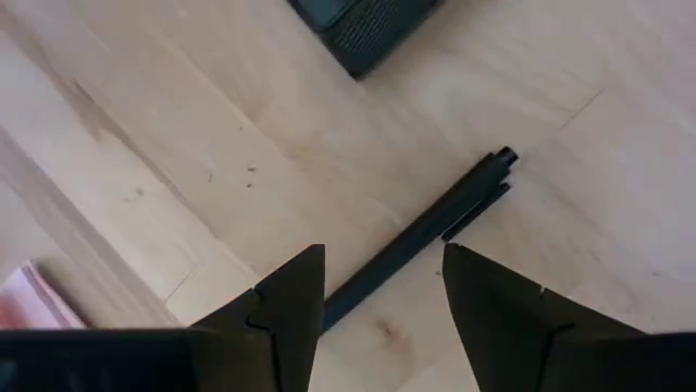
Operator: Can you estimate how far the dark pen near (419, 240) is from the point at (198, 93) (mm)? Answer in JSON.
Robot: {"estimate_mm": 111}
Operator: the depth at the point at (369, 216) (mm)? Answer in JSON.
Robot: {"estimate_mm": 138}
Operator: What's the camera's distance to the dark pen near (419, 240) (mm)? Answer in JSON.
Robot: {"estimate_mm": 132}
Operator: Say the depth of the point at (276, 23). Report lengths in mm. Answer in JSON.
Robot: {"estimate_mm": 138}
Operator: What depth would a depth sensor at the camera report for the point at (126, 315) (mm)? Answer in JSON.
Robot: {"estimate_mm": 174}
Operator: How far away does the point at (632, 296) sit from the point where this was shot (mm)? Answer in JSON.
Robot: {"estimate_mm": 119}
